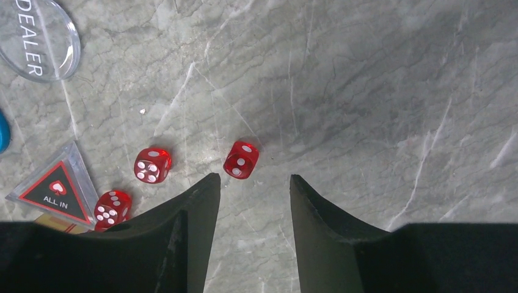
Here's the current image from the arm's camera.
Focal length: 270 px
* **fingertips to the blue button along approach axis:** 4 cm
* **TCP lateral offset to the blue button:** left by 17 cm
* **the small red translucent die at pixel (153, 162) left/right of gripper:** left
